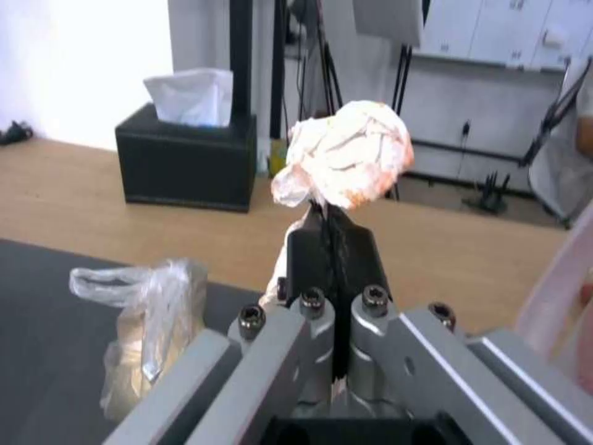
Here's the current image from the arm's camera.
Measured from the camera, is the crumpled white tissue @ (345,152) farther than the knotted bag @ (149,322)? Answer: No
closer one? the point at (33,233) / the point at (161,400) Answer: The point at (161,400)
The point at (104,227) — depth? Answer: 43.7 cm
